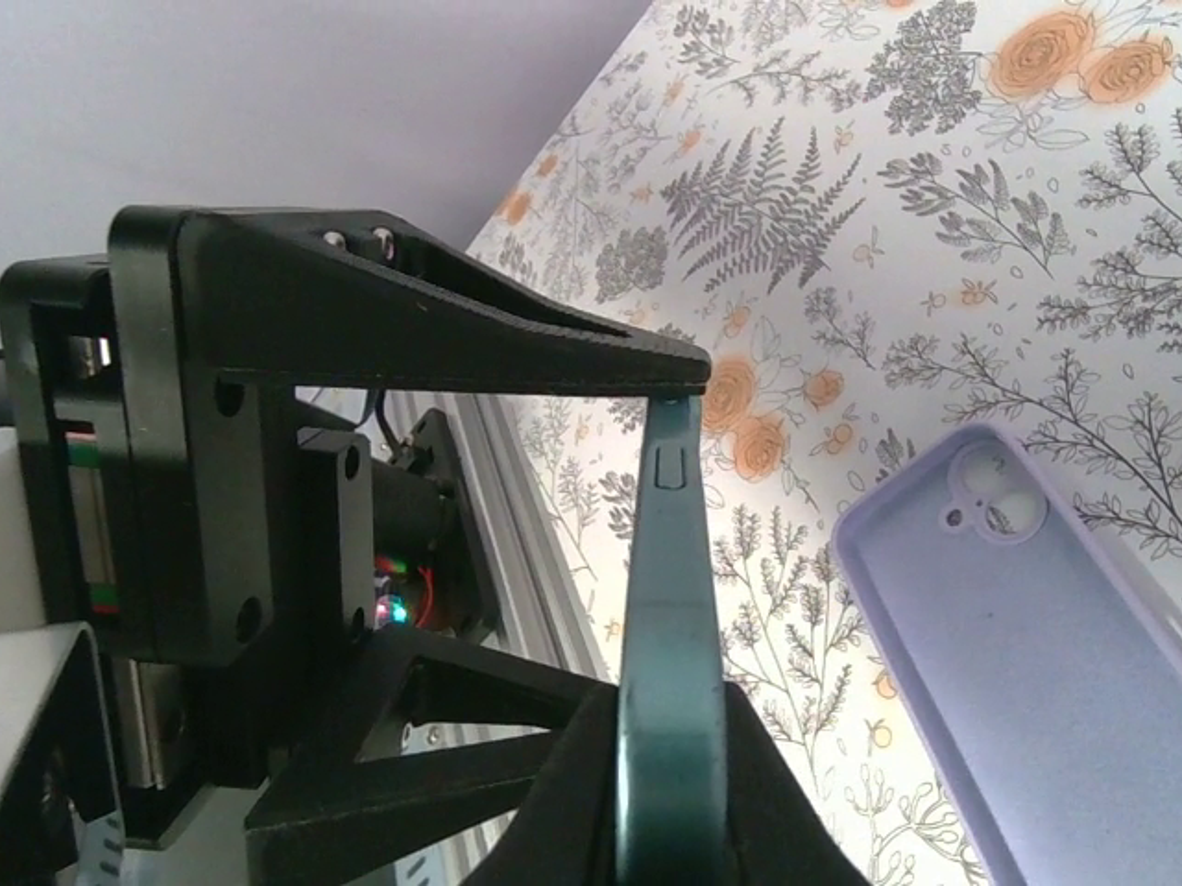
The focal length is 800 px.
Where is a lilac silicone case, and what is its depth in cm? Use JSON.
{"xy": [1114, 789], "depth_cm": 21.4}
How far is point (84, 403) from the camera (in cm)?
11.0
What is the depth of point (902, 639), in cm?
27.1
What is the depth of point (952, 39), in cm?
36.2
